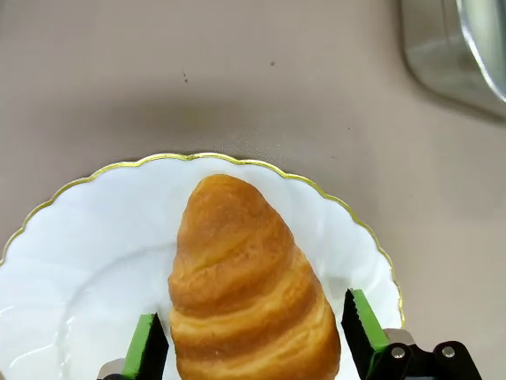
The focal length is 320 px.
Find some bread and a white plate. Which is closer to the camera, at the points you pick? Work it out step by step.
Bread: pixel (246, 302), depth ≈ 10.4 cm
White plate: pixel (83, 284), depth ≈ 13.1 cm
Comparison: 10.4 < 13.1
Closer to the camera: bread
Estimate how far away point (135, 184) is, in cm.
11.9
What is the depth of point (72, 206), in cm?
11.8
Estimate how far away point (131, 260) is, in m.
0.131
